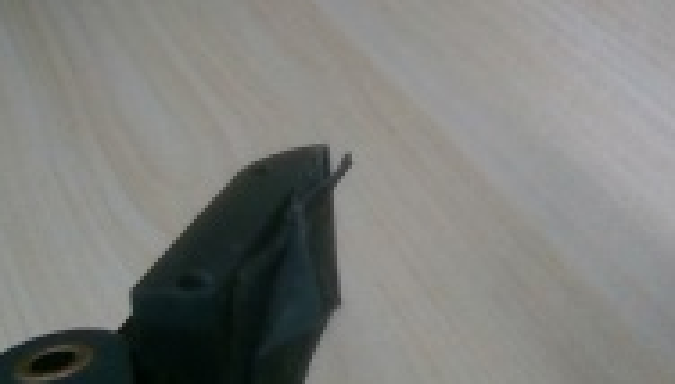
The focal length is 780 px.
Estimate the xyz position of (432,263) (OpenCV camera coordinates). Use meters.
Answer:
(0.019, 0.014, 0.150)

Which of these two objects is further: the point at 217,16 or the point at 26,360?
the point at 217,16

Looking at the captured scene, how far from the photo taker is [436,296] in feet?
0.484

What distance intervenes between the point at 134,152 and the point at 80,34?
0.051 m

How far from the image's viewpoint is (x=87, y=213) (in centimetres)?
20.1

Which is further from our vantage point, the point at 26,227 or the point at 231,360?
the point at 26,227

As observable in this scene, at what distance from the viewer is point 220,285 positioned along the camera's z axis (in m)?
0.072

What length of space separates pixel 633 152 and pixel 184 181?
0.102 meters

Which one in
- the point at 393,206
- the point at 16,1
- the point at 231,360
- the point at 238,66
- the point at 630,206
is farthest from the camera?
the point at 16,1

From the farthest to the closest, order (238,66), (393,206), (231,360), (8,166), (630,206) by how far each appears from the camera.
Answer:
(8,166) → (238,66) → (393,206) → (630,206) → (231,360)

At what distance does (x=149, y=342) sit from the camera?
72 millimetres

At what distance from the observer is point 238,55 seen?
0.199 metres

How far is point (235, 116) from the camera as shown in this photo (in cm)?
19.1

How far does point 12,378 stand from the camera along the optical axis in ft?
0.235

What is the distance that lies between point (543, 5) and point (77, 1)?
0.141m

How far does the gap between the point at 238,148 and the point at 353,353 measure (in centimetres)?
5.9

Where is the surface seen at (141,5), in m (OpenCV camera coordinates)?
(-0.052, -0.051, 0.225)

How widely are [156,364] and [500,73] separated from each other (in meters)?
0.108

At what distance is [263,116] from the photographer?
187mm

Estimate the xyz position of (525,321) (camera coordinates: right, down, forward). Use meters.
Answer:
(0.033, 0.023, 0.137)

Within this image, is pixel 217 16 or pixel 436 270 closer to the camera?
pixel 436 270

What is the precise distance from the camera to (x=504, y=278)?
0.465 ft

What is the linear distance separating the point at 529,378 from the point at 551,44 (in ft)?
0.224
